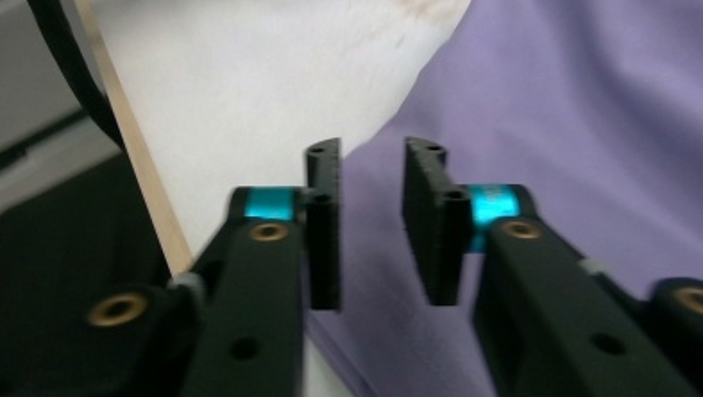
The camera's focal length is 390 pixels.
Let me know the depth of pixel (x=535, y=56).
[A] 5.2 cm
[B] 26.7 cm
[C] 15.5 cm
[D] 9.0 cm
[C] 15.5 cm

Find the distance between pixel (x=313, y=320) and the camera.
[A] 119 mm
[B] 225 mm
[A] 119 mm

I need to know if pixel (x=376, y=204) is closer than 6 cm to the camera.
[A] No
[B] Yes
[A] No

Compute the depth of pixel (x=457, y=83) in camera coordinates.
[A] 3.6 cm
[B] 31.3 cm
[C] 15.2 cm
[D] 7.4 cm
[C] 15.2 cm

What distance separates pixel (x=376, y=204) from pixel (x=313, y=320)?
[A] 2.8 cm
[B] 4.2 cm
[B] 4.2 cm

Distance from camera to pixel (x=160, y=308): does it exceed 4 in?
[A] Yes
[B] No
[B] No

